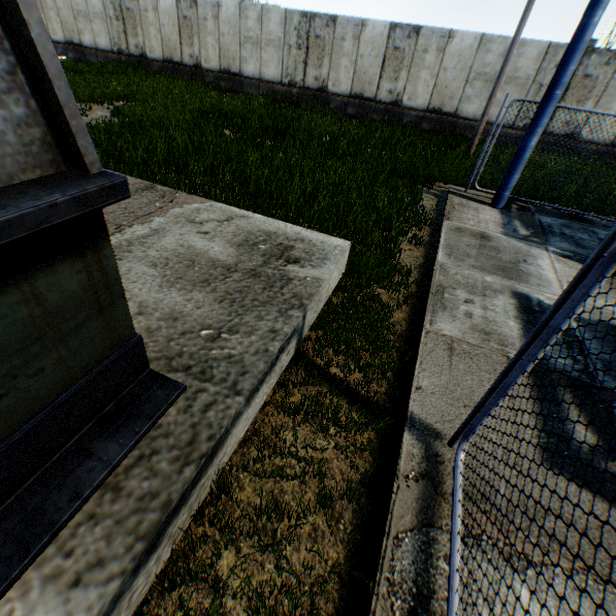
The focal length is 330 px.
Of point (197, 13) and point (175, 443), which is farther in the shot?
point (197, 13)

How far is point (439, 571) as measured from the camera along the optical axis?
7.35 feet

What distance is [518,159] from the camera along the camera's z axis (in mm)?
7349

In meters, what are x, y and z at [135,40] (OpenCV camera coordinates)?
(-9.69, -15.01, 18.15)

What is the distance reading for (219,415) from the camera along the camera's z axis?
2.34 metres

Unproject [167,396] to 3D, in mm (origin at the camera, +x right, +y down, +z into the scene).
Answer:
(-1007, 636, 2348)

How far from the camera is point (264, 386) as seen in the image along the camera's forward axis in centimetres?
290

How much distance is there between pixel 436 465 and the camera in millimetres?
2807

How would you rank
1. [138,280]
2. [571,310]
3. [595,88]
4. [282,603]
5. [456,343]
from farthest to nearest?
[595,88] → [456,343] → [138,280] → [282,603] → [571,310]

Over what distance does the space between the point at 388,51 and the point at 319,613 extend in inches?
722

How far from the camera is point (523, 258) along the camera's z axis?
6116 mm

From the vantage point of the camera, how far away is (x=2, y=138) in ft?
4.21

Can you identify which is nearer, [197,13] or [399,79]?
[399,79]

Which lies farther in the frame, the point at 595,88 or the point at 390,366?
the point at 595,88

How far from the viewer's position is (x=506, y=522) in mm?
2537

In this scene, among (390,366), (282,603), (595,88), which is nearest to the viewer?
(282,603)

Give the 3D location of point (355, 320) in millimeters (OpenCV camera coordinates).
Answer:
(605, 159, 4256)

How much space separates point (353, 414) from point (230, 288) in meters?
1.80

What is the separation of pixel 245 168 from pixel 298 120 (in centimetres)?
685

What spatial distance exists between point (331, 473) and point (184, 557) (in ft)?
4.03

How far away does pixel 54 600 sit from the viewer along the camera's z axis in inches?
59.6

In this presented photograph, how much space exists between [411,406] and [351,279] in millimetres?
2314

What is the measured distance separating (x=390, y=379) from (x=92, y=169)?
311cm
